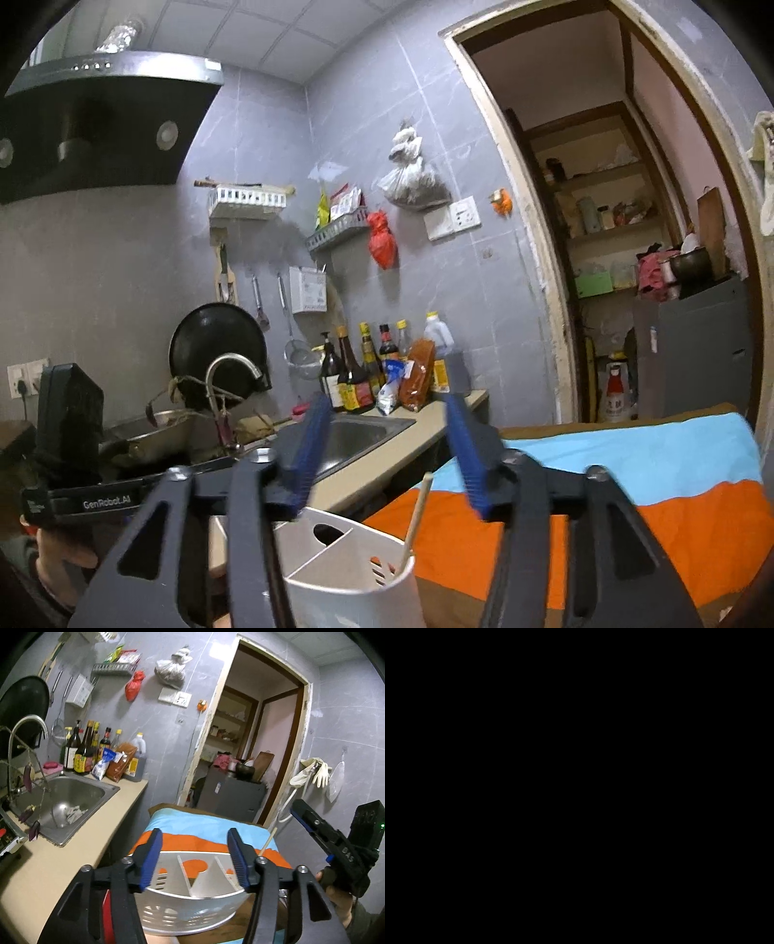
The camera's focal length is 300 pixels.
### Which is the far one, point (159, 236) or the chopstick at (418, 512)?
point (159, 236)

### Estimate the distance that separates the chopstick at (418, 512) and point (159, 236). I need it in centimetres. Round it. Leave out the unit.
96

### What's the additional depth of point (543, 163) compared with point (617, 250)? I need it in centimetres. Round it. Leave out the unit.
22

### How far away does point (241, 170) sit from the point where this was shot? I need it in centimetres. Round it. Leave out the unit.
91

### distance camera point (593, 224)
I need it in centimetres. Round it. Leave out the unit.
151

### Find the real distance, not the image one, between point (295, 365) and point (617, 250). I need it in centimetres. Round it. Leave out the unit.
200

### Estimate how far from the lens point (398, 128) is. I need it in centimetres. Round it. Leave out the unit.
88

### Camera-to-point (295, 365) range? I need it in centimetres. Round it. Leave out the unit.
96

